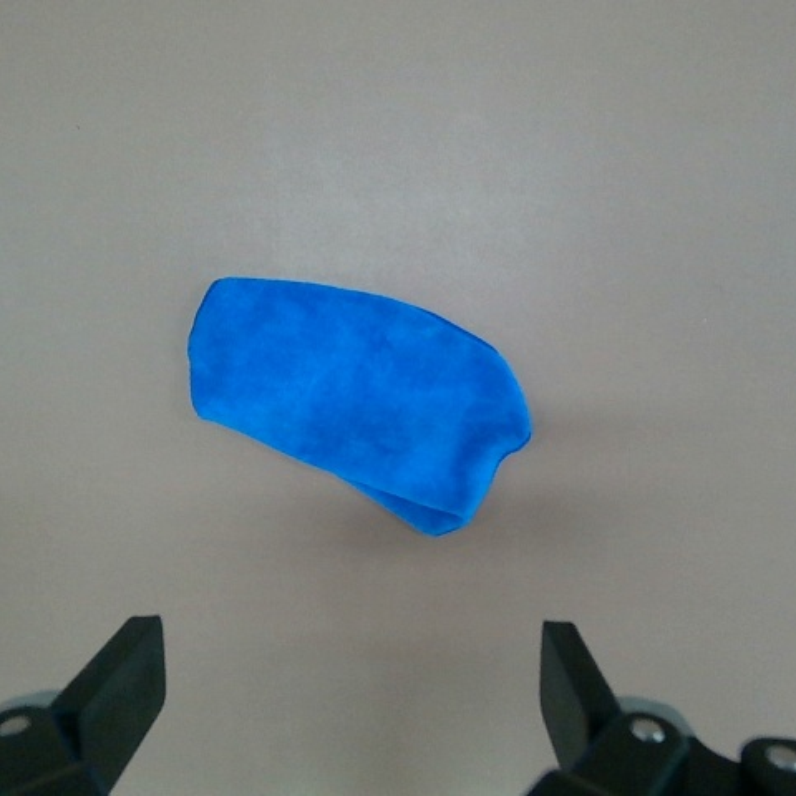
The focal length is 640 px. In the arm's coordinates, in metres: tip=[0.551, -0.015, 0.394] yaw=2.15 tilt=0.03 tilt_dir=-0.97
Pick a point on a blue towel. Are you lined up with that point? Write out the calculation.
Blue towel: at (368, 388)
Going straight down, the gripper lands at: (397, 417)
Error right in the image: about -0.025 m
Error up in the image: about 0.024 m
Image right, in the arm's axes = (cos(yaw), sin(yaw)) = (cos(2.15), sin(2.15)) = (-0.547, 0.837)
Image up, in the arm's axes = (-sin(yaw), cos(yaw)) = (-0.837, -0.547)
Move = error right * image right + error up * image up = -0.025 * (-0.547, 0.837) + 0.024 * (-0.837, -0.547) = (-0.006, -0.034) m
Target = tip + move = (0.551, -0.015) + (-0.006, -0.034) = (0.545, -0.049) m
Distance to move = sqrt((-0.006)^2 + (-0.034)^2) = 0.035 m
Lined up (within 0.02 m)? 0.035 >= 0.02, so no
